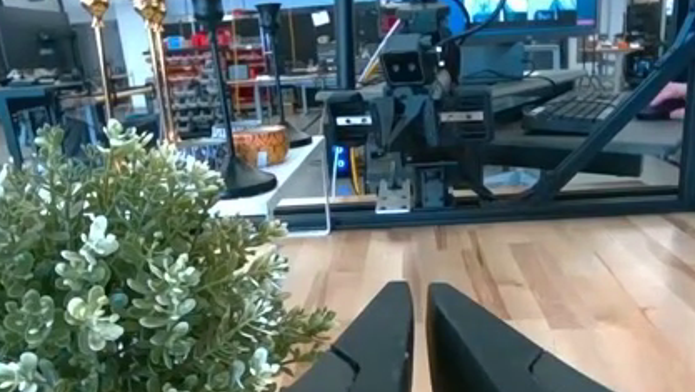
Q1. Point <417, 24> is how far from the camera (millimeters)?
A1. Approximately 565 millimeters.

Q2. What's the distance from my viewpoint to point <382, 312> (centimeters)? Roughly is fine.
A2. Looks like 9 centimeters.

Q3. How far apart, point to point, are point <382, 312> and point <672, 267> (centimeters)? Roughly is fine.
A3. Looks like 51 centimeters.

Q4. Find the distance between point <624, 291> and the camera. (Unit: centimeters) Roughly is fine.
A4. I'd estimate 46 centimeters.

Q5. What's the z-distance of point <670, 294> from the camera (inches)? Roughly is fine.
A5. Estimated at 18 inches.

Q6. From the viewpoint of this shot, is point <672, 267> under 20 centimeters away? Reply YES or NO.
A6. NO

